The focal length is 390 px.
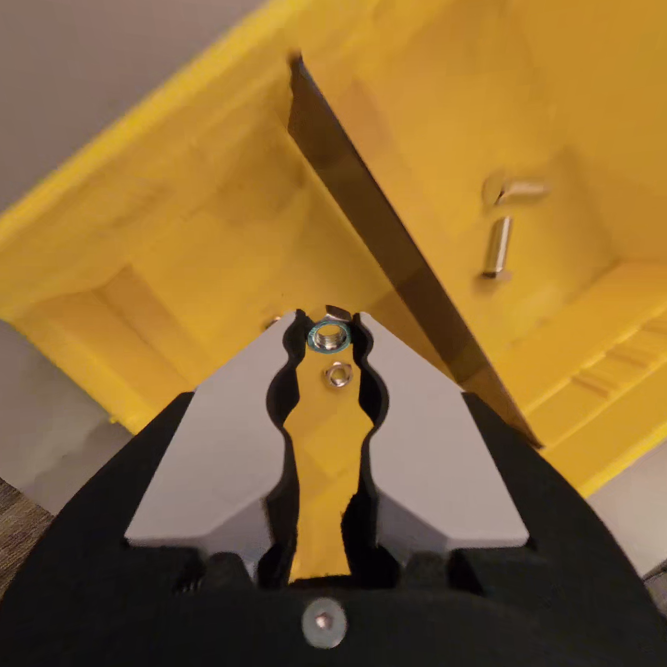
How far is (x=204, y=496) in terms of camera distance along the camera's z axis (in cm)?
6.7

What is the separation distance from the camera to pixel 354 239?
0.224m

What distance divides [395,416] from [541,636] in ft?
0.151

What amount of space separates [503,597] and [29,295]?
17.8cm

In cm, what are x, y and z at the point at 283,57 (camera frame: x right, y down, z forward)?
(-1.6, -8.7, 12.8)

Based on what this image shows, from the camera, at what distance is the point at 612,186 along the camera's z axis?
0.228 metres

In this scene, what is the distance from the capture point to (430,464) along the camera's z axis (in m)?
0.075

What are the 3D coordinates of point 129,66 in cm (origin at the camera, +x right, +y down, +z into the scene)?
(-9.8, -12.7, 19.3)

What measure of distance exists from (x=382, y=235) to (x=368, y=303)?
0.202 feet

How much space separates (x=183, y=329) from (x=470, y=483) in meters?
0.185

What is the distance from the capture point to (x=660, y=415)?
0.170m

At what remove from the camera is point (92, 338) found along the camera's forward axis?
6.79 inches

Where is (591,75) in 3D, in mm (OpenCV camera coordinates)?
(126, -126, 201)

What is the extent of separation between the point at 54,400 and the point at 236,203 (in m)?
0.152

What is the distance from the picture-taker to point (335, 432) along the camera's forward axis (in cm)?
24.9

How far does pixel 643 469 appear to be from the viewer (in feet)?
1.006

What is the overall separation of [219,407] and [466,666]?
0.065 meters

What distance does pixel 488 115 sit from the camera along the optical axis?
224 millimetres
